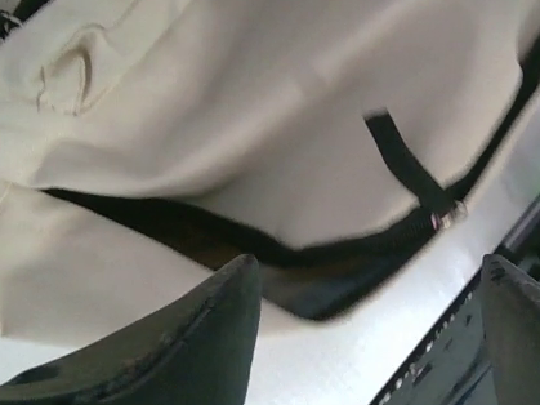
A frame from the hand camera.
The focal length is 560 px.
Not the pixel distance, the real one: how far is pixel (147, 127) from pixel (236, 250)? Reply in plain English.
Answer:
Roughly 6.7 centimetres in a straight line.
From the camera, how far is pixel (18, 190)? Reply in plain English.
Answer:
The depth is 24.3 centimetres.
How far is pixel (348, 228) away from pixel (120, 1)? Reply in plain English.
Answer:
My estimate is 11.5 centimetres.
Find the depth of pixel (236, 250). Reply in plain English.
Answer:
Pixel (236, 250) sits about 26.0 centimetres away.
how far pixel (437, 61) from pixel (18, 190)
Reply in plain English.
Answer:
They're about 17.4 centimetres apart.
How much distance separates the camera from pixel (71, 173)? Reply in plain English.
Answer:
Somewhere near 23.6 centimetres.
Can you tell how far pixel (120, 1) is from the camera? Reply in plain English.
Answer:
Estimated at 20.4 centimetres.
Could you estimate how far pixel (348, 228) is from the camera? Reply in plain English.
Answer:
Estimated at 21.8 centimetres.
